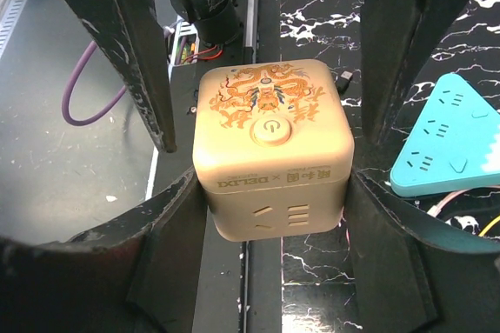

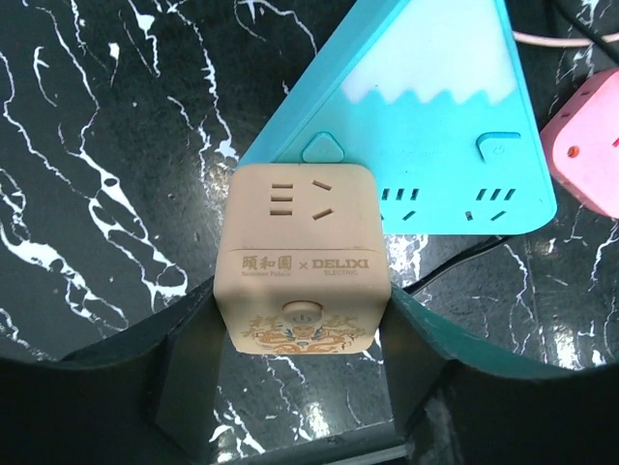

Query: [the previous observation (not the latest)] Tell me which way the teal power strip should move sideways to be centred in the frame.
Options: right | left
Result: left
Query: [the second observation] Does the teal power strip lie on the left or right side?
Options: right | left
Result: right
